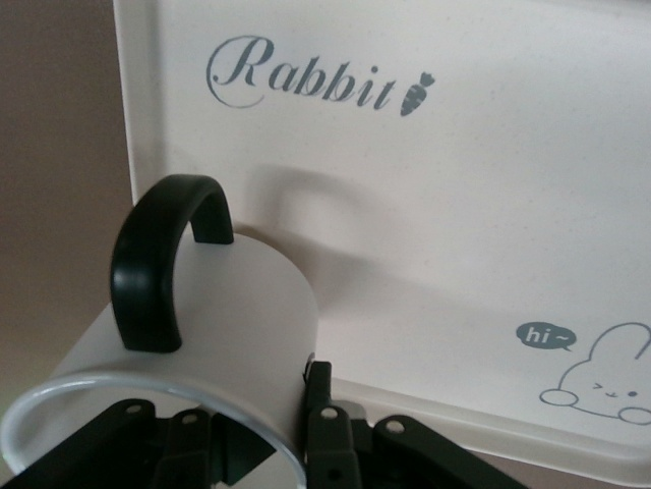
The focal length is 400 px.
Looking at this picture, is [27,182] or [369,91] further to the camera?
[27,182]

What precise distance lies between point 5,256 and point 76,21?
14.3cm

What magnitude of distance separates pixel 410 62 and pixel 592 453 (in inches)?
9.21

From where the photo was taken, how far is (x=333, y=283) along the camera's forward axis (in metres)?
0.195

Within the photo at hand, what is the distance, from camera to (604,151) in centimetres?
14.6

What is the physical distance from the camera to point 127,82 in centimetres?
15.6

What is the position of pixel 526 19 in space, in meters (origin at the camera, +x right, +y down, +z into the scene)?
(0.066, -0.076, 0.130)

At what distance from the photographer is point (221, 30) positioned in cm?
14.6

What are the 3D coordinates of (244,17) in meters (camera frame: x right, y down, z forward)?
(-0.031, -0.084, 0.143)

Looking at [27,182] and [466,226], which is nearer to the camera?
[466,226]

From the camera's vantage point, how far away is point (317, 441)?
0.101 meters

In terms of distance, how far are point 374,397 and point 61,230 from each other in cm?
19.6

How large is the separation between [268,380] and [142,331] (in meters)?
0.040

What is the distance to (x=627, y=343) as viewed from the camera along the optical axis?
18.5 cm

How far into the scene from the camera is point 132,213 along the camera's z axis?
0.355 ft

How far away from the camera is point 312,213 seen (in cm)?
17.7

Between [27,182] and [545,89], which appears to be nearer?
[545,89]
